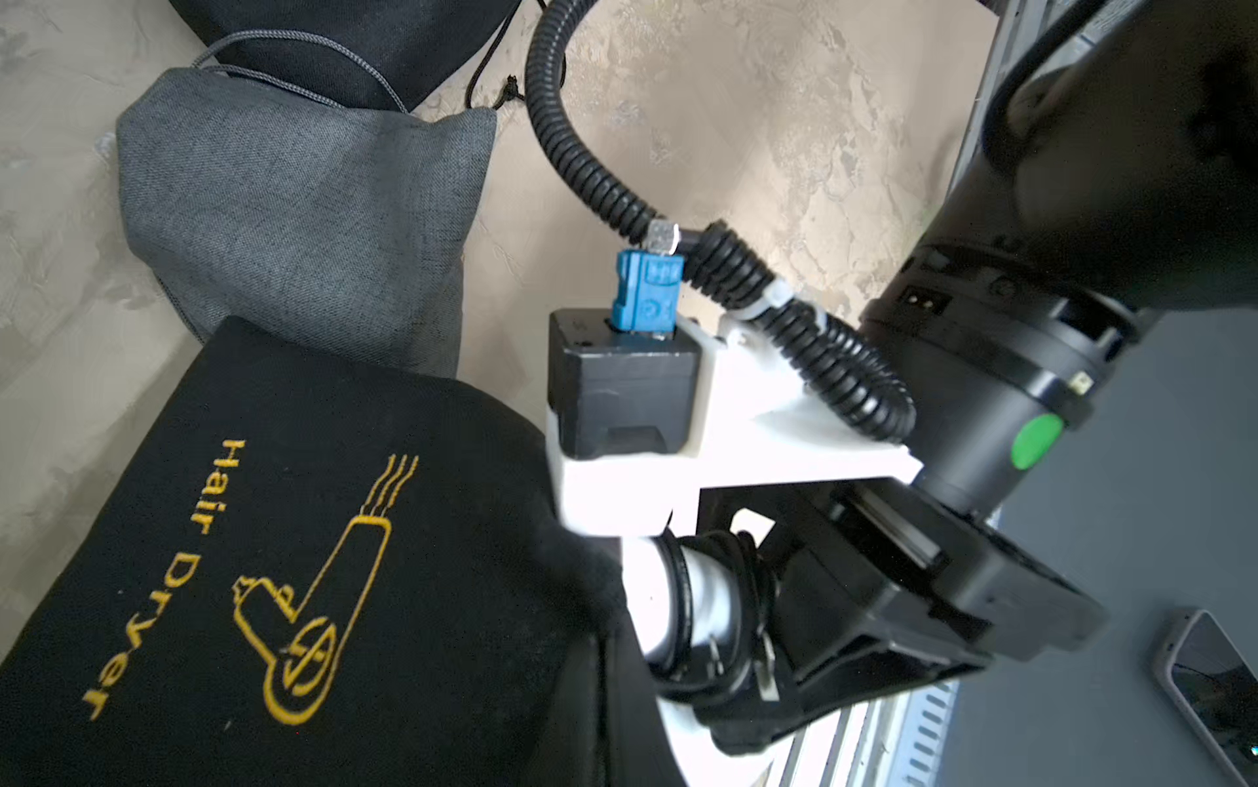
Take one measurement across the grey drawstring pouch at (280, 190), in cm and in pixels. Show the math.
Real size ~ 18.0 cm
Opposite edges: (120, 166), (472, 219)
Size in pixels = sqrt((472 - 120)**2 + (219 - 166)**2) = 356 px
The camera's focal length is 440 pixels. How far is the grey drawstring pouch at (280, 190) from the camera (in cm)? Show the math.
Distance = focal length * real size / size in pixels = 440 * 18.0 / 356 = 22.2 cm
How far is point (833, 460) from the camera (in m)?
0.10
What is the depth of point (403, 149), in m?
0.22
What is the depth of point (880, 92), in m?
0.40
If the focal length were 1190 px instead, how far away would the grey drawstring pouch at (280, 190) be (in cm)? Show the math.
Distance = focal length * real size / size in pixels = 1190 * 18.0 / 356 = 60.2 cm
